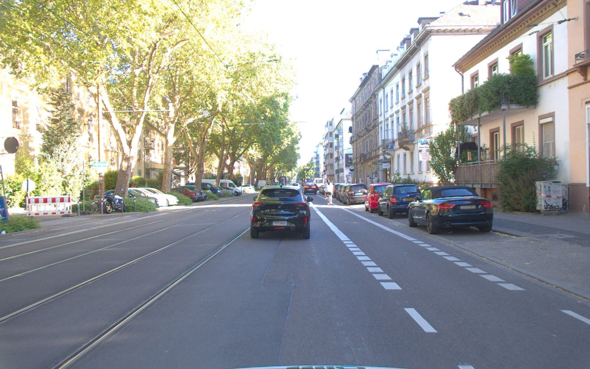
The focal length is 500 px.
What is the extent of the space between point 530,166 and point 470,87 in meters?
10.9

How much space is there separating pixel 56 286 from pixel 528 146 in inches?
742

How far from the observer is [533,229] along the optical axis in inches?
554

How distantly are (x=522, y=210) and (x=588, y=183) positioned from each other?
279 centimetres

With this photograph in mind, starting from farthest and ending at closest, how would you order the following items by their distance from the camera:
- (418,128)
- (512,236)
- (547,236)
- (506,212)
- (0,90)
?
1. (418,128)
2. (0,90)
3. (506,212)
4. (512,236)
5. (547,236)

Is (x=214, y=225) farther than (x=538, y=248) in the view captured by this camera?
Yes

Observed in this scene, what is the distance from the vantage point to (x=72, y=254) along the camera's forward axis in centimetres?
1144

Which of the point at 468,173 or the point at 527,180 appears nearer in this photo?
the point at 527,180

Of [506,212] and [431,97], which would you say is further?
[431,97]

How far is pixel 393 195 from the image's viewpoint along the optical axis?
72.4 feet

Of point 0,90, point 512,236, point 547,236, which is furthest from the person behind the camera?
point 0,90

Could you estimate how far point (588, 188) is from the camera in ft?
57.5

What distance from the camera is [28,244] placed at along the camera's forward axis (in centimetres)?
1446

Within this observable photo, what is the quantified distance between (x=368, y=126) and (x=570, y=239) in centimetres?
5822

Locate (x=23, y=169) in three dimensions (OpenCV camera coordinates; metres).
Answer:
(-19.06, -0.79, 34.19)

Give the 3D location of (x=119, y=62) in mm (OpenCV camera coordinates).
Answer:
(-7405, -4629, 20337)

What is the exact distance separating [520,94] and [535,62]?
5.04 ft

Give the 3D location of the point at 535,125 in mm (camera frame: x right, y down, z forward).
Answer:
(10177, -2319, 21459)

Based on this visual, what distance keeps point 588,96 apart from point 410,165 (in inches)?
1091

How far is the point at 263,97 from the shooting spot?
160 feet

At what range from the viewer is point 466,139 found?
1156 inches

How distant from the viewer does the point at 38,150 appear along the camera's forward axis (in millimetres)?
41827

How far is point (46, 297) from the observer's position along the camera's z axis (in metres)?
6.81
